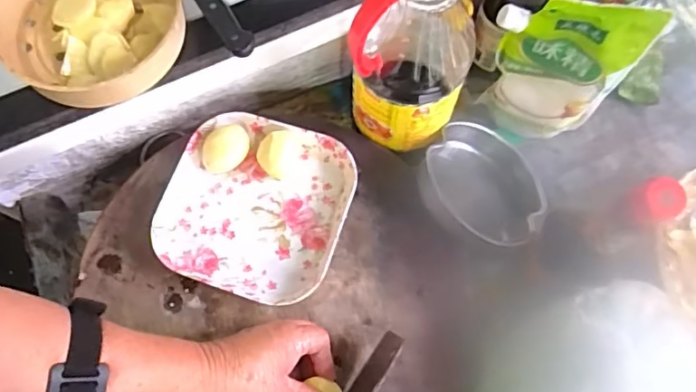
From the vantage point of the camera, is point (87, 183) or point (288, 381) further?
point (87, 183)

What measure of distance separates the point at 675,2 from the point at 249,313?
655 mm

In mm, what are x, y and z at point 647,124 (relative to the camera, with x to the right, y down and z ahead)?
(351, -84, 658)

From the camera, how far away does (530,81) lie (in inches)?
23.12

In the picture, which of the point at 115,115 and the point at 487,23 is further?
the point at 487,23

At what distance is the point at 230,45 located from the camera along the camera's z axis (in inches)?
18.09

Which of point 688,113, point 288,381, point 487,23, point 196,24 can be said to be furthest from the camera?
point 688,113

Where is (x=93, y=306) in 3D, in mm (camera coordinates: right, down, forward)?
(-180, 78, 370)

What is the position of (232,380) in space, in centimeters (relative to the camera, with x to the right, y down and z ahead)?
(-8.7, 13.8, 39.5)

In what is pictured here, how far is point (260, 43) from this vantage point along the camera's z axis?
0.491 meters

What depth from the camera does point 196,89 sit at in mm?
523

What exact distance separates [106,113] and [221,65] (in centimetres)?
11.4

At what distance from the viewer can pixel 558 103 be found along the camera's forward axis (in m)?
0.589

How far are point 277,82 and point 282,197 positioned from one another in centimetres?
14.6

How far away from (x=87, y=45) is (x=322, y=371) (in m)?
0.345

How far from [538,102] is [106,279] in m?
0.485

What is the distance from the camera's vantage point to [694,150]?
0.650 metres

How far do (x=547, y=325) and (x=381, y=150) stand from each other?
0.763 feet

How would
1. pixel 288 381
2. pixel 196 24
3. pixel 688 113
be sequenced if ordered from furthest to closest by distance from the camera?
pixel 688 113, pixel 196 24, pixel 288 381

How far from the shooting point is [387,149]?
57.5 cm

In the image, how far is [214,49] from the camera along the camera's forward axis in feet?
1.554

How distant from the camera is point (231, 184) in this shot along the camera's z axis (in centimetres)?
54.9

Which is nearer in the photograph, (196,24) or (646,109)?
(196,24)
